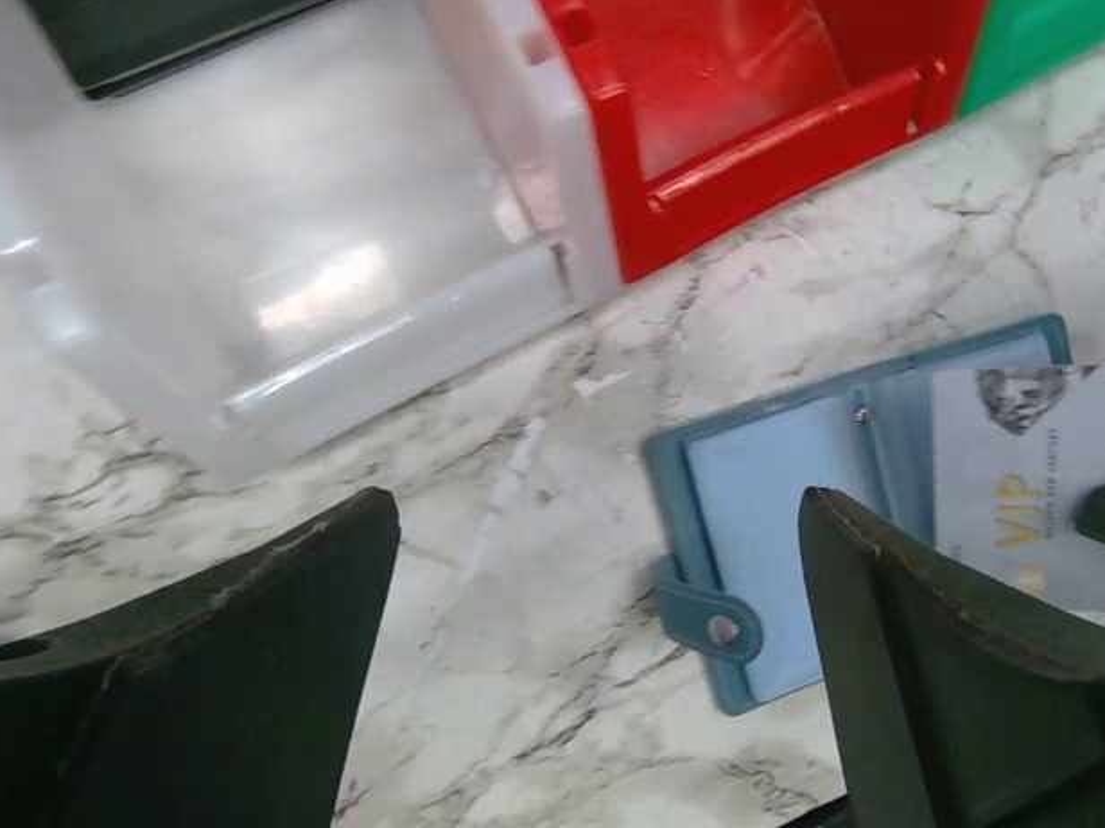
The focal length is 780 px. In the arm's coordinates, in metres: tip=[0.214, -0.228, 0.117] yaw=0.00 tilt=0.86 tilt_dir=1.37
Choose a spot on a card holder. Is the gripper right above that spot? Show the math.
Card holder: at (840, 432)
Where the gripper would land: (539, 455)
Gap right in the picture ≈ 0.103 m
Gap up in the picture ≈ 0.006 m
Picture right, in the arm's axes = (cos(yaw), sin(yaw)) = (cos(0.00), sin(0.00)) = (1.000, 0.000)
Picture up, in the arm's axes = (-sin(yaw), cos(yaw)) = (0.000, 1.000)
Move = gap right · picture right + gap up · picture up = 0.103 · (1.000, 0.000) + 0.006 · (0.000, 1.000) = (0.103, 0.006) m
Goal = tip + move = (0.214, -0.228) + (0.103, 0.006) = (0.317, -0.222) m
Length of the move = √(0.103² + 0.006²) = 0.103 m
Lined up (within 0.02 m)? 0.103 ≥ 0.02, so no
